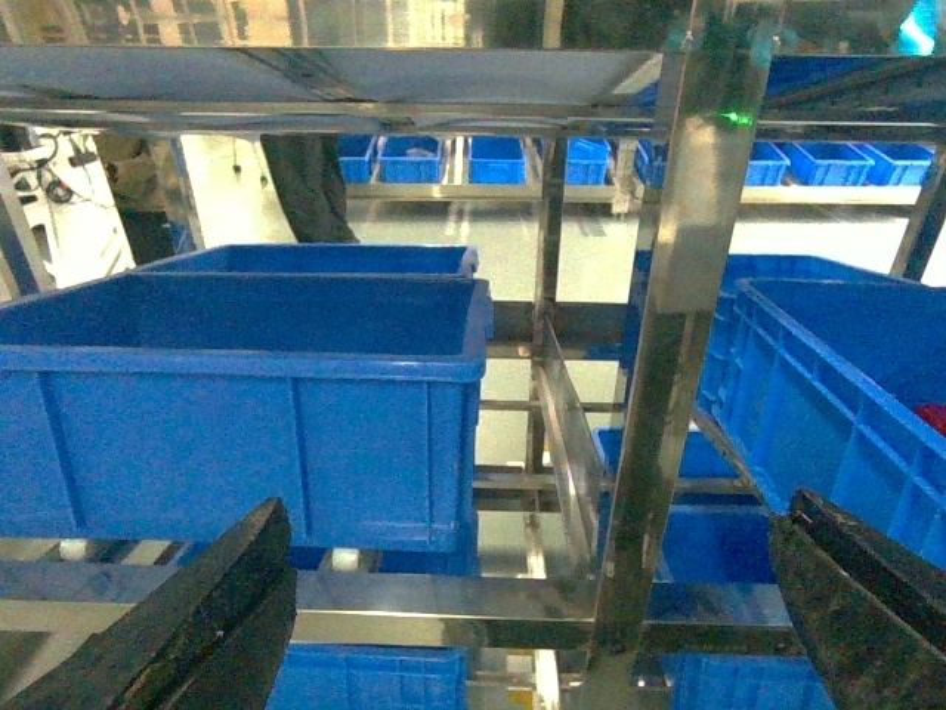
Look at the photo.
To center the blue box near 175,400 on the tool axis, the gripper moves 240 millimeters to the left and 174 millimeters down.
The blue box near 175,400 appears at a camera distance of 444 millimeters.
